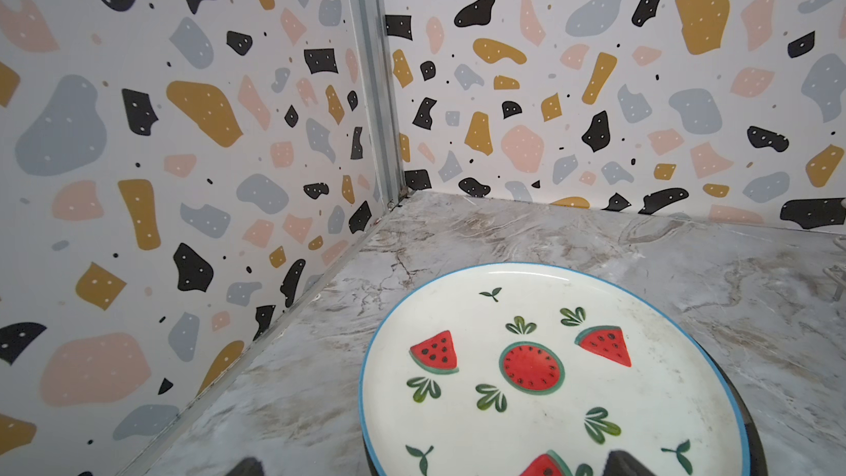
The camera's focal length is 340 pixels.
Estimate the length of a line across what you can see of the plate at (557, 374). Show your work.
Real size ≈ 19.6 cm
Opposite edges: (361, 416), (741, 416)
Size in pixels = 741 − 361 = 380 px
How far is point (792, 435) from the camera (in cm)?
20.8
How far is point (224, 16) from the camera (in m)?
0.298
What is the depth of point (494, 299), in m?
0.272
